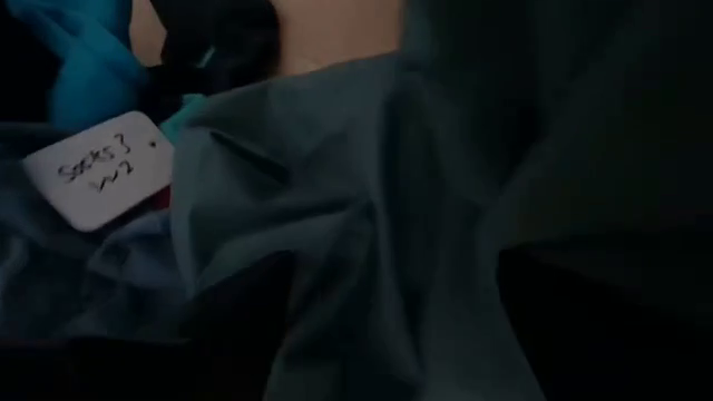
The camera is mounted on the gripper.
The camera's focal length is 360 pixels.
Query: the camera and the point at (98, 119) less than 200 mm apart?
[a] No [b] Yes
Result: [b] Yes
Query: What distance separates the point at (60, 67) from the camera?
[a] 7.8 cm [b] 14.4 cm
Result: [b] 14.4 cm
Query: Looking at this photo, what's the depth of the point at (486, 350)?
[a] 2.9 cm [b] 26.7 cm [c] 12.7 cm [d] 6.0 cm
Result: [c] 12.7 cm
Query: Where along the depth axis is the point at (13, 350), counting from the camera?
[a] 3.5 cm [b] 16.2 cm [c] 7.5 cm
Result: [a] 3.5 cm
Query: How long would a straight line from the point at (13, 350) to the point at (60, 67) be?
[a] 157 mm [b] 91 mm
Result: [a] 157 mm
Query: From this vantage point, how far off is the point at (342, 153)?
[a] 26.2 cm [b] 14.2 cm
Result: [b] 14.2 cm
